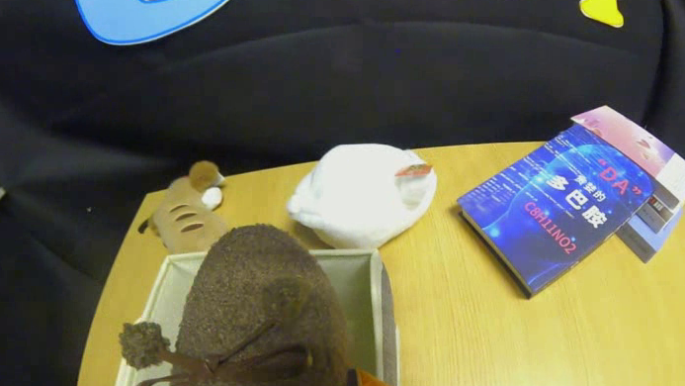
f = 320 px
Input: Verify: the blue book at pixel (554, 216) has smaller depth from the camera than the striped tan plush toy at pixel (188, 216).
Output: Yes.
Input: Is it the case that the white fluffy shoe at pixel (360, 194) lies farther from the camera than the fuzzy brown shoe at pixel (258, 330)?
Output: Yes.
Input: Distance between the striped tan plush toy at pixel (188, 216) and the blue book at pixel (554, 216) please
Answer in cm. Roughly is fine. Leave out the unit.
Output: 53
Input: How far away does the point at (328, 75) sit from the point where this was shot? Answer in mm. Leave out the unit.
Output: 533
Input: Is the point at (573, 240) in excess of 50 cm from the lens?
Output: No.
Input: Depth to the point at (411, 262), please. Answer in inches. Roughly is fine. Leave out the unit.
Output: 16
